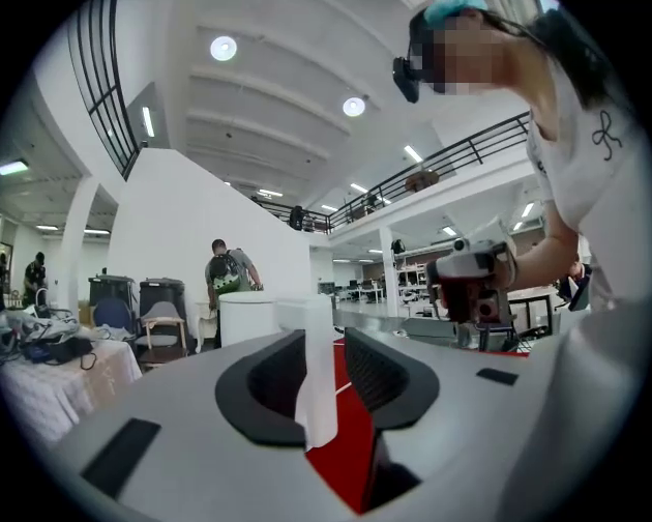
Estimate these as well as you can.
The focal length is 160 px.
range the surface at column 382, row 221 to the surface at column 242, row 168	517.4 cm
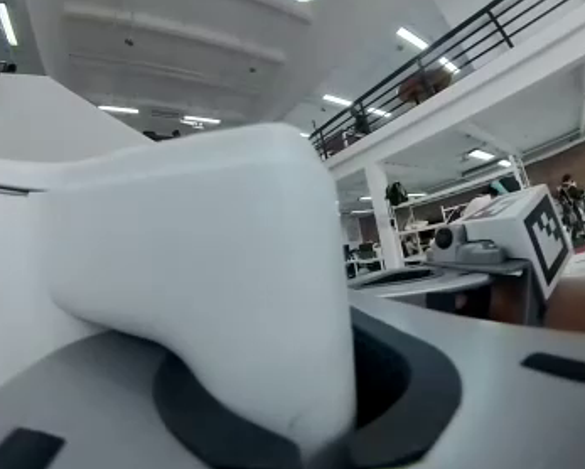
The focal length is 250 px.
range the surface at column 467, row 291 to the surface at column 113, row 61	653.7 cm
